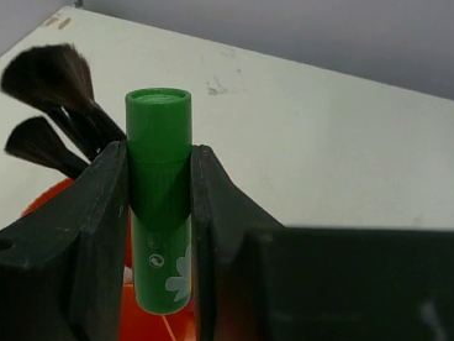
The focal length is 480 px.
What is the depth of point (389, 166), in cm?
46.0
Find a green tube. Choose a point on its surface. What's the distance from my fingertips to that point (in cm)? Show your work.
Where the fingertips would meet: at (158, 158), depth ≈ 14.9 cm
Green tube: at (158, 111), depth ≈ 12.9 cm
Ahead = object depth − fingertip depth = 12.9 − 14.9 = -2.0 cm
Right of the fingertips ≈ 0.1 cm
Down from the fingertips ≈ -1.5 cm
Straight-line distance = √(ahead² + right² + down²) = √((-2.0)² + 0.1² + (-1.5)²) = 2.5 cm
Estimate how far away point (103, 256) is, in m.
0.103
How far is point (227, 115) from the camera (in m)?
0.507
